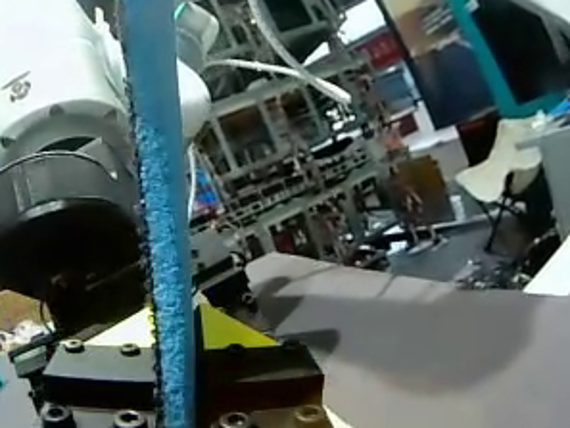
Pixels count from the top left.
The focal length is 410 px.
Depth estimate for the point at (488, 0), please.

Around 100 cm.

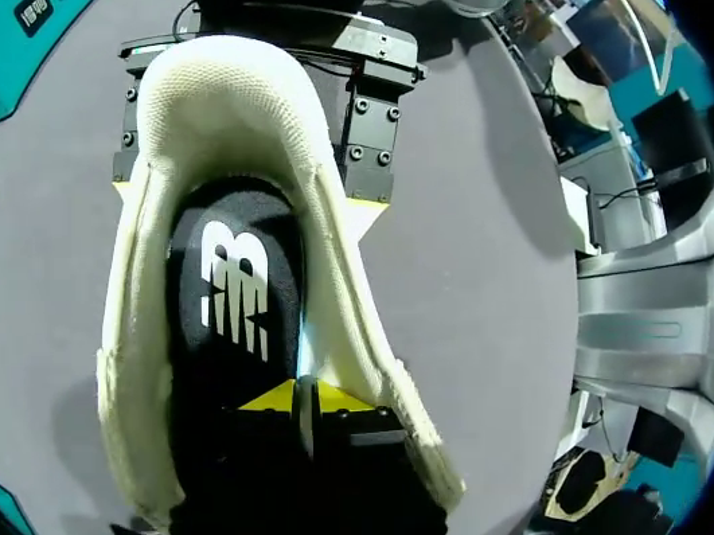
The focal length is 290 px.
Depth estimate for the point at (452, 168), please.

Around 21 cm.

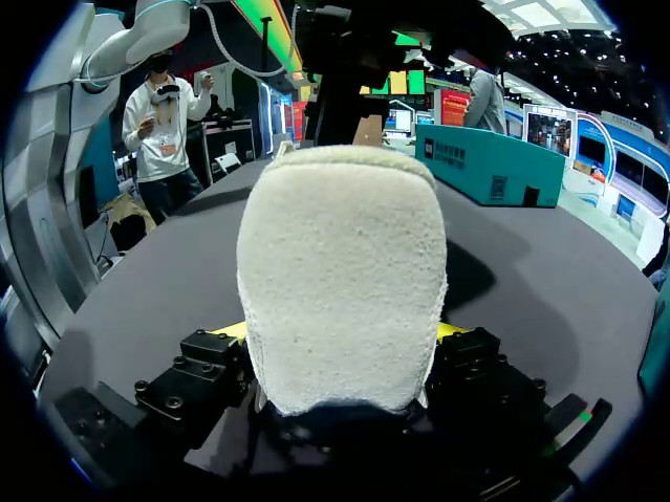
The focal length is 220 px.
Depth estimate for the point at (419, 423), please.

Around 8 cm.

